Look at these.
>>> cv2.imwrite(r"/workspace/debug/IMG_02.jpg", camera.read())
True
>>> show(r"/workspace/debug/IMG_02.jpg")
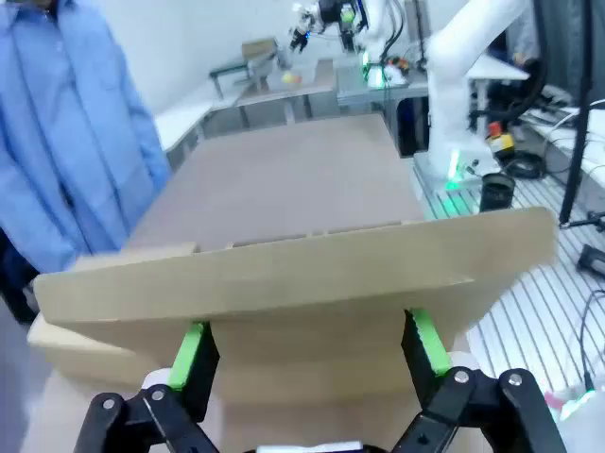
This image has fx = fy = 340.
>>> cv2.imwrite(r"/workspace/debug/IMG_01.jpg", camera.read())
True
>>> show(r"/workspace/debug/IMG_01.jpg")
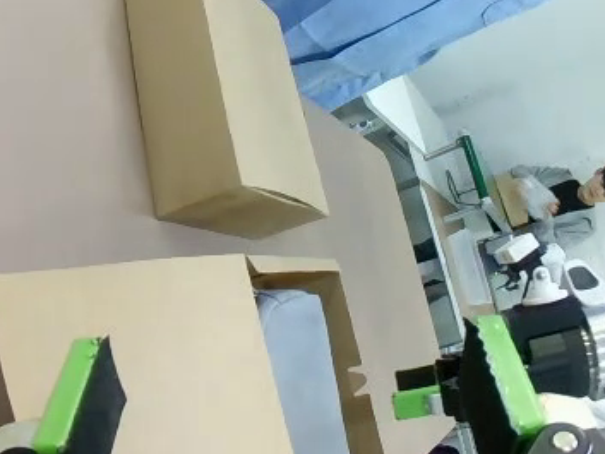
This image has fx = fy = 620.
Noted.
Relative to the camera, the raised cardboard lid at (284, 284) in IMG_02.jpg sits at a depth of twelve centimetres.
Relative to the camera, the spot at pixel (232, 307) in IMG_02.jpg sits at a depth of twelve centimetres.
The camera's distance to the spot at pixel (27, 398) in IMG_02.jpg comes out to one hundred twenty centimetres.
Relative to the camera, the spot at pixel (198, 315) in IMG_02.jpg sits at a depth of thirteen centimetres.
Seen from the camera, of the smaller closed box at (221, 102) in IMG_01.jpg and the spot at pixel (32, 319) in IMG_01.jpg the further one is the smaller closed box at (221, 102) in IMG_01.jpg.
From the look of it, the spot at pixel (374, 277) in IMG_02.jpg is eleven centimetres from the camera.
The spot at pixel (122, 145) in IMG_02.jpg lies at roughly seventy-two centimetres from the camera.
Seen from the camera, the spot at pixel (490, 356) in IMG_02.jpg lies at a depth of forty-seven centimetres.
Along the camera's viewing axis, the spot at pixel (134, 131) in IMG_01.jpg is fifty centimetres out.
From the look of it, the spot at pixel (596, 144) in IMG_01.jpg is three hundred twenty-five centimetres from the camera.
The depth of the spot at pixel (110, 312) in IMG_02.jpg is thirteen centimetres.
